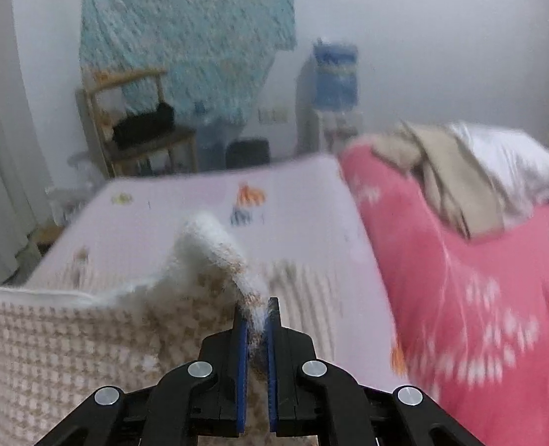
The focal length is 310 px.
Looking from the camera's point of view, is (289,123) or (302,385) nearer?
(302,385)

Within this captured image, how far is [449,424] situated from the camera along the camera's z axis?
0.051 meters

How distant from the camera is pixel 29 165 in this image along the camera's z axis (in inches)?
46.38

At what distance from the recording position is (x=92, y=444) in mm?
44

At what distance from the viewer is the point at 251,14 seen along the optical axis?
1379 mm

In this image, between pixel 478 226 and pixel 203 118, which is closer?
pixel 478 226

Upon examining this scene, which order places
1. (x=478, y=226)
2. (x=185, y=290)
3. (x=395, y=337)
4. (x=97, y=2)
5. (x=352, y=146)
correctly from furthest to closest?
(x=97, y=2) → (x=352, y=146) → (x=478, y=226) → (x=395, y=337) → (x=185, y=290)

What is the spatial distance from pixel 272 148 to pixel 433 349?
5.505 ft

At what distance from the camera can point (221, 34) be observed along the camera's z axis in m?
1.420

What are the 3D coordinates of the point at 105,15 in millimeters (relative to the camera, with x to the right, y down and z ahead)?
(-928, -1189, 1235)

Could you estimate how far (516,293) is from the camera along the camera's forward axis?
0.848ft

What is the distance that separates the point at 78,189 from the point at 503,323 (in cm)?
162.8

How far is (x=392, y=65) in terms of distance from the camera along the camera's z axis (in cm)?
155.3

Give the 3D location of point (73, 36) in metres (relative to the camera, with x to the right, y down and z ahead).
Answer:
(-1.206, -1.170, 1.309)

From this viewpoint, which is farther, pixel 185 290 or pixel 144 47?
pixel 144 47

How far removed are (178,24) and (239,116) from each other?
0.655 metres

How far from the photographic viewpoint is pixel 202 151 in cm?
171.4

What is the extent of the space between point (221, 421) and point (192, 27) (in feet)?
5.823

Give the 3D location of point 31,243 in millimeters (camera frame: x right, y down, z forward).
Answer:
(-1313, 95, 1270)

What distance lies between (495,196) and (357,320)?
299 mm

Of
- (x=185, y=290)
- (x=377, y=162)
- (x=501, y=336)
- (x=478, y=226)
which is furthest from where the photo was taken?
(x=377, y=162)

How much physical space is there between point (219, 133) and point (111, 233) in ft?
4.390

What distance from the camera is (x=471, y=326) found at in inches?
9.33
